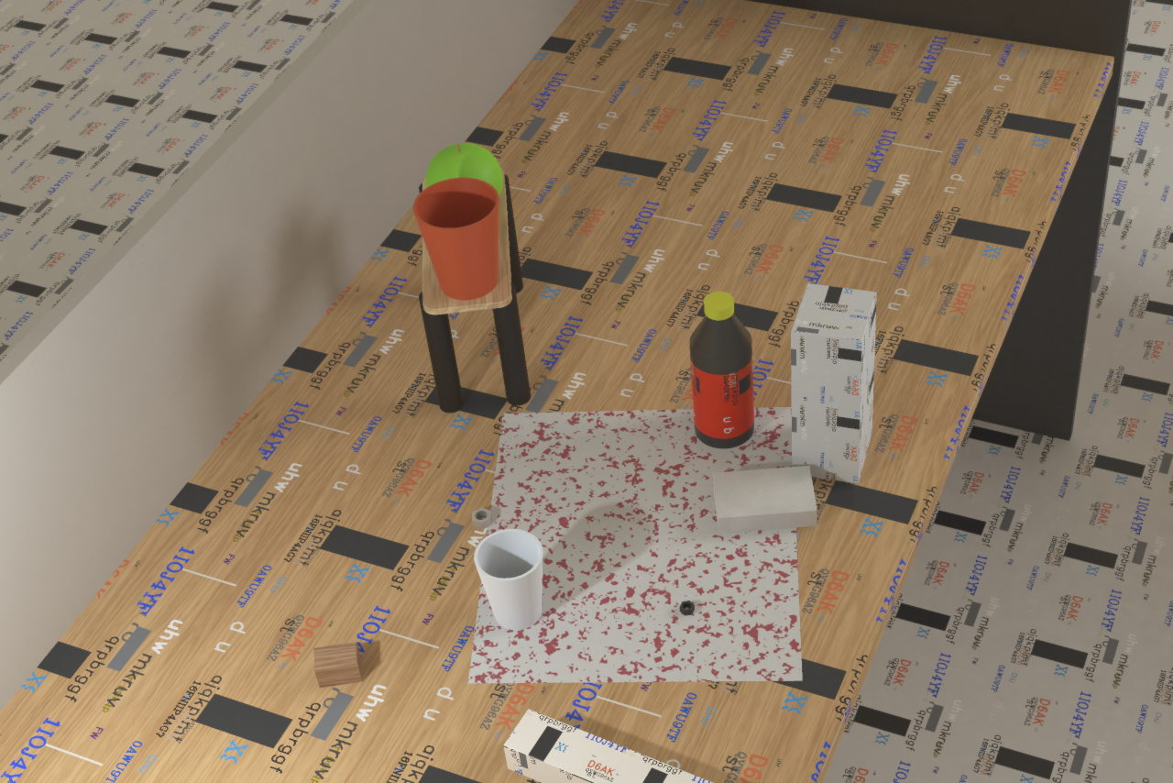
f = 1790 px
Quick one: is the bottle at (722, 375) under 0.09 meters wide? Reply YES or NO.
YES

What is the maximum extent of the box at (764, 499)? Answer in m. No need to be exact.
0.1 meters

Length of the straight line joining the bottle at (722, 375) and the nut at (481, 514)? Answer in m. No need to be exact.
0.3 meters

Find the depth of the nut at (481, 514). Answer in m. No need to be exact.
1.8 meters

